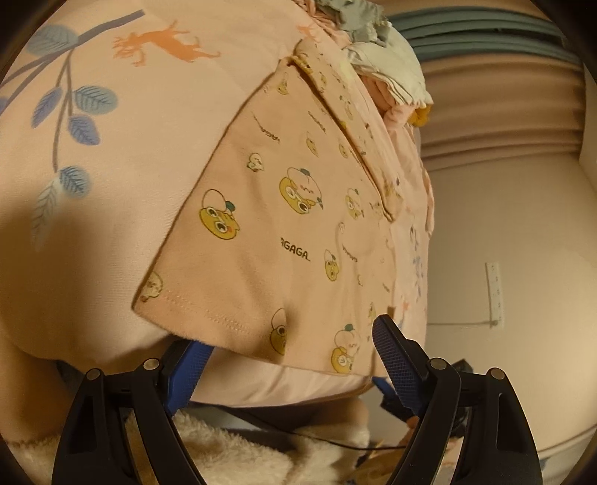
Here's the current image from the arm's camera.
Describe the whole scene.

A folded peach garment with a cartoon print lies on a bed covered in a pale pink sheet patterned with leaves and an orange animal. More fabric is piled farther back, with a curtain and a plain wall beyond the bed. Two dark gripper fingers reach in from the bottom of the view.

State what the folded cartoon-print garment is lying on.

The garment is lying on a pale pink patterned bedsheet.

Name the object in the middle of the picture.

It is a folded peach garment with a yellow cartoon character print.

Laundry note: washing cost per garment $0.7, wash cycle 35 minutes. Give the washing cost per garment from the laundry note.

$0.7 per garment

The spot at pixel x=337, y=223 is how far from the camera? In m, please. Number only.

0.216

